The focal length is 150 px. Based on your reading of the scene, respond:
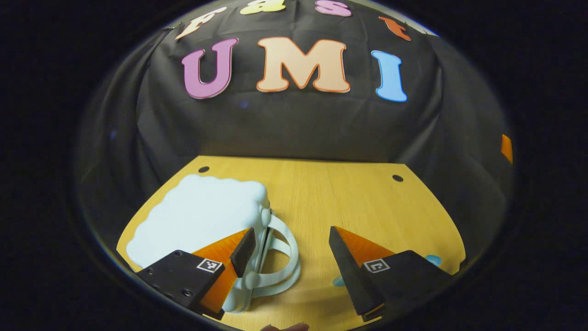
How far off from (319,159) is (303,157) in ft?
0.214

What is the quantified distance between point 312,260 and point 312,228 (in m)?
0.090

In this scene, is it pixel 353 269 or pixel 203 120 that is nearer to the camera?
pixel 353 269

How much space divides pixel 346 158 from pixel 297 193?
0.299 m

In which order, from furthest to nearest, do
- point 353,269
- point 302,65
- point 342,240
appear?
point 302,65, point 342,240, point 353,269

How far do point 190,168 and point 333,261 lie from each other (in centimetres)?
67.3

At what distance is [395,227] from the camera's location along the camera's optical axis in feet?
0.930

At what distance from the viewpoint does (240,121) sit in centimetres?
51.1

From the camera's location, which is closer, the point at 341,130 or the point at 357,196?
the point at 357,196

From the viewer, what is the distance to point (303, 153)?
587 millimetres

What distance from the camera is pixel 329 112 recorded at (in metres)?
0.476

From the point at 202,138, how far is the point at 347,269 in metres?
0.698

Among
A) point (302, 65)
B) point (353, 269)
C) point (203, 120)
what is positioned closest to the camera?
point (353, 269)

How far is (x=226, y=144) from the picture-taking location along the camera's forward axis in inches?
22.83

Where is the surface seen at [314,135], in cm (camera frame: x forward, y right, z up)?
(53.7, 8.2, 13.8)

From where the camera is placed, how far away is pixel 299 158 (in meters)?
0.606

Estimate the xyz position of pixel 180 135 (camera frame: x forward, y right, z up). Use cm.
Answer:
(55.0, -55.1, 18.2)

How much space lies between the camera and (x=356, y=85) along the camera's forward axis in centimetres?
40.1

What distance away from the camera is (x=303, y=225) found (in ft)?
1.047

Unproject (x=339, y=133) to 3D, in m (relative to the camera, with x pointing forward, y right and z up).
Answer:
(0.525, 0.178, 0.149)

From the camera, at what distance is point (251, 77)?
400mm

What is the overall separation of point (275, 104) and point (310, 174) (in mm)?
305

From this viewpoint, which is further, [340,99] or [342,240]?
[340,99]
